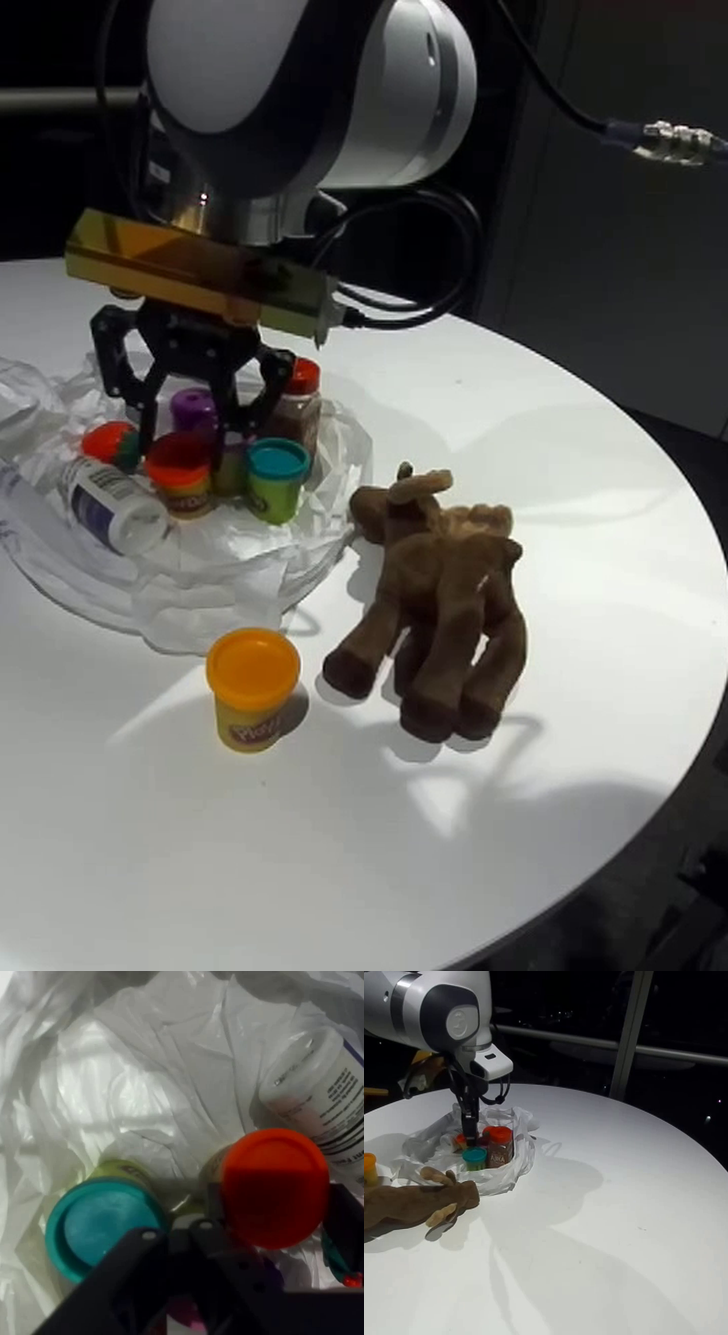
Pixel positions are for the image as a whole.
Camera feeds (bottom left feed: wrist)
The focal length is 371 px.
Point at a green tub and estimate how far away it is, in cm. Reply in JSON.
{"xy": [101, 1223], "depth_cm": 15.5}
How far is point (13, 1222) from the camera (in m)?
0.171
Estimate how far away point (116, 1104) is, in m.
0.189
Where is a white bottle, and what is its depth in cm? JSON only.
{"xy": [343, 1112], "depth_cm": 16.2}
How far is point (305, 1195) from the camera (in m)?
0.156
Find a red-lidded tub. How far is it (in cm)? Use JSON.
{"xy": [274, 1173], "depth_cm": 15.7}
